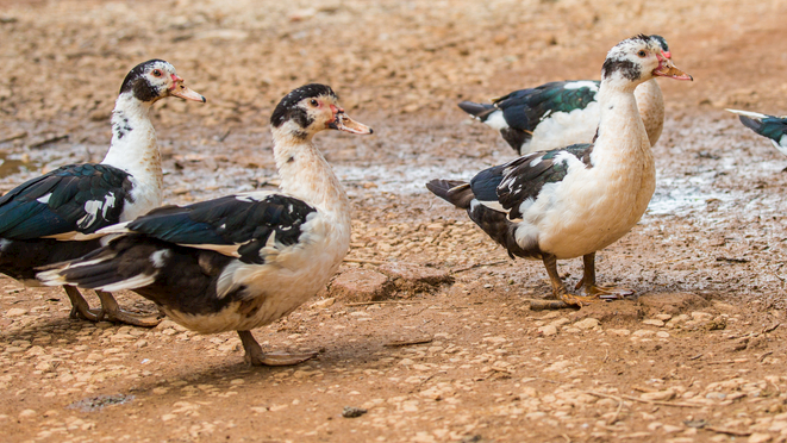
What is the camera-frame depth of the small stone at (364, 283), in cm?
539.3
